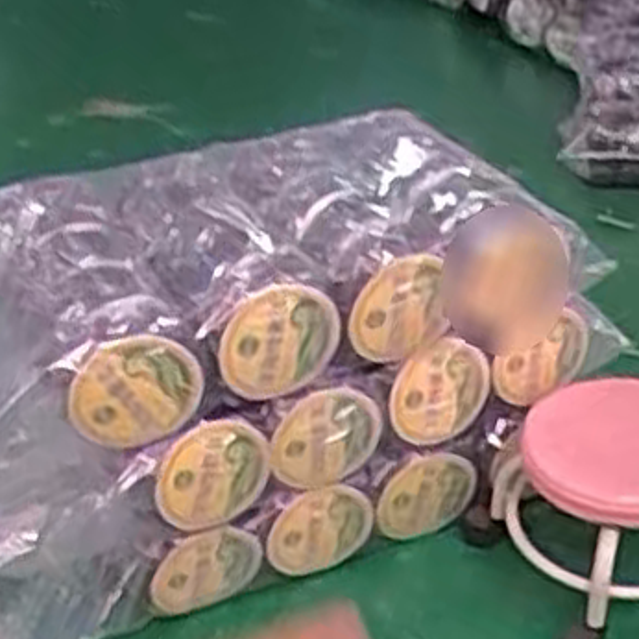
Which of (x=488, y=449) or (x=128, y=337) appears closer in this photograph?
(x=128, y=337)

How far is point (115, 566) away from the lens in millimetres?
1570

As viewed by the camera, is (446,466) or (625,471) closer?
(625,471)

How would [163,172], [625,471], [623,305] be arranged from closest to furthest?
[625,471], [163,172], [623,305]

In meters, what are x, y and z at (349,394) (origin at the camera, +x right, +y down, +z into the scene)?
(0.038, 0.093, 1.585)

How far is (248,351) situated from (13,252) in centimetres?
32.6

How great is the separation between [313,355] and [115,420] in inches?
9.58

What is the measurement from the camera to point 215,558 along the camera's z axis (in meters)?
1.631

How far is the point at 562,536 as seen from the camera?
5.464 feet

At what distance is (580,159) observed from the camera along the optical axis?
8.350 feet

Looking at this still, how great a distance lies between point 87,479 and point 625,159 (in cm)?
139.2

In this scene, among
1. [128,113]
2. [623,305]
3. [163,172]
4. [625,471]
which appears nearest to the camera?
[625,471]

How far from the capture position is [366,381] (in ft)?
5.227

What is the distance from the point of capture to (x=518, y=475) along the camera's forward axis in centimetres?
170.6

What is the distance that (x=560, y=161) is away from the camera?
263.4 centimetres

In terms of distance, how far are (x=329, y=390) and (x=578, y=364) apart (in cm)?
37.6

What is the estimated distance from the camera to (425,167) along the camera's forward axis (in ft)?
5.347

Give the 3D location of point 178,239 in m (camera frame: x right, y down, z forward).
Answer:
(-0.171, -0.097, 1.557)

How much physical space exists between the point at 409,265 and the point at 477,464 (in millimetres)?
400

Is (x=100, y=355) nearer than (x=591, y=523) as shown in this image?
Yes

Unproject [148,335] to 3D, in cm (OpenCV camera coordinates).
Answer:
(-18.6, 1.7, 140.3)

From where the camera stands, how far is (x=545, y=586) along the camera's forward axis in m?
1.645

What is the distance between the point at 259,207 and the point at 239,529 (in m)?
0.411
